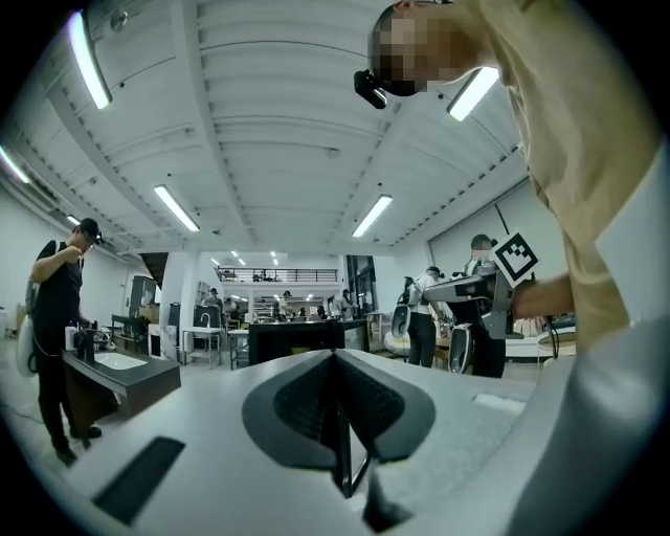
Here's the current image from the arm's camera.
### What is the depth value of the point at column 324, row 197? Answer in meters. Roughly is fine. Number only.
2.4

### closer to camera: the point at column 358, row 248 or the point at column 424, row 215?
point at column 424, row 215

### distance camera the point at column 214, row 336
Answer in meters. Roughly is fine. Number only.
2.8

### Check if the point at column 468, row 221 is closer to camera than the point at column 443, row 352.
no

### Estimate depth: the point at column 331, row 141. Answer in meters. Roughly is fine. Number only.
1.5

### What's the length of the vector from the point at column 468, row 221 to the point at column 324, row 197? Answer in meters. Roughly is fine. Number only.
2.8

